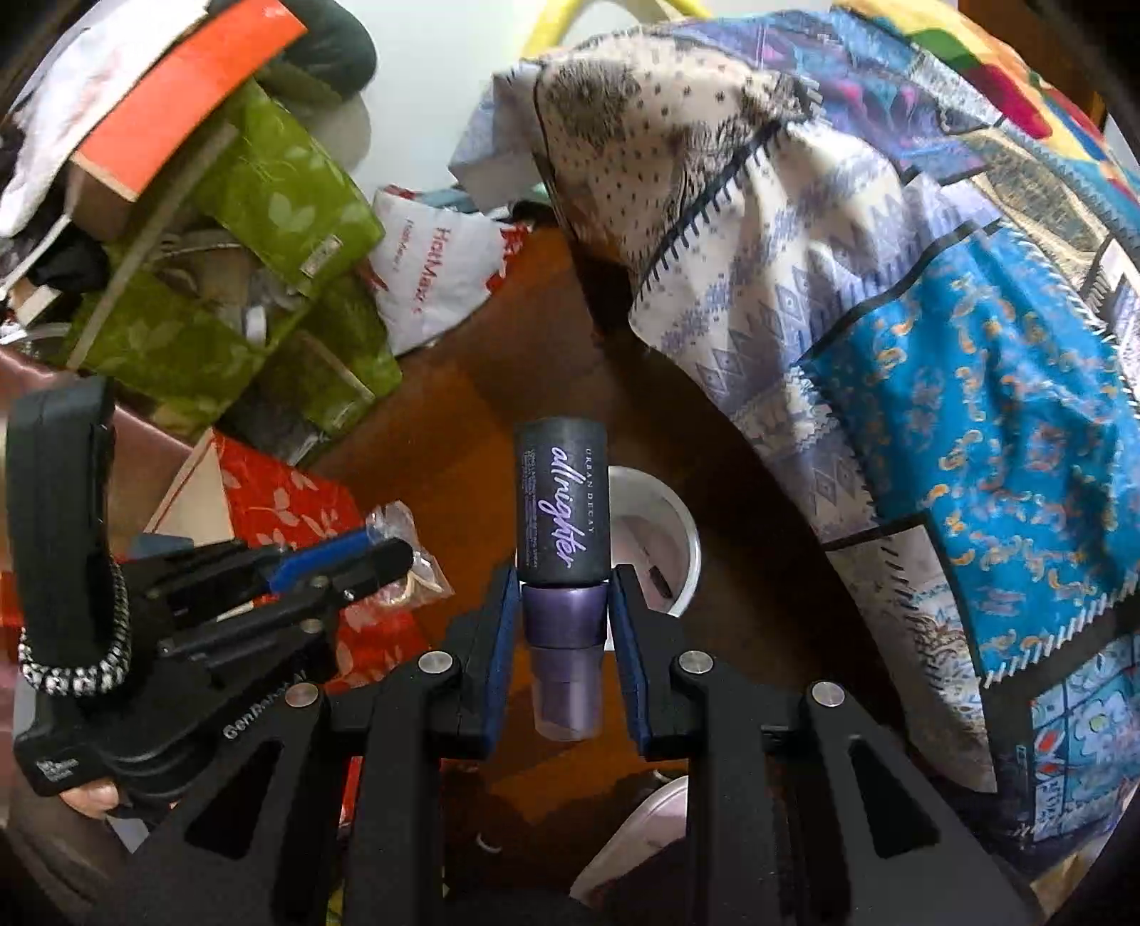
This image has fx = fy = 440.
the dark purple spray bottle at pixel (560, 454) measured width ... 2.2 cm
